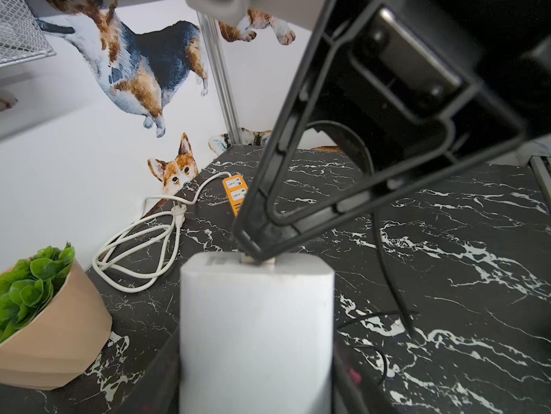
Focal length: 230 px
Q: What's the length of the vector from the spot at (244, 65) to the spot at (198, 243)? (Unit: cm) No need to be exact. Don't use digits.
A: fifty centimetres
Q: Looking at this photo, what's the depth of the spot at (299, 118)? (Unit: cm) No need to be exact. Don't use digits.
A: six centimetres
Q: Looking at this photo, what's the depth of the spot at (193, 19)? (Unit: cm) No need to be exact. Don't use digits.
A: fifty-nine centimetres
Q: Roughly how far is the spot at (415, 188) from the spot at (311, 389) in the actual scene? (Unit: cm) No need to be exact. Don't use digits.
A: six centimetres
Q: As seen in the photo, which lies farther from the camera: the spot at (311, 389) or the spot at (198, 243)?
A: the spot at (198, 243)
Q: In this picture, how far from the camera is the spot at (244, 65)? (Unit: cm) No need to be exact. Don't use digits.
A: sixty-five centimetres
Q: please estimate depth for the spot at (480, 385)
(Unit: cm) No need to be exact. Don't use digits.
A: twenty-five centimetres
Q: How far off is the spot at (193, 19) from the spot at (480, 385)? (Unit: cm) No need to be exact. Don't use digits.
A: eighty-three centimetres
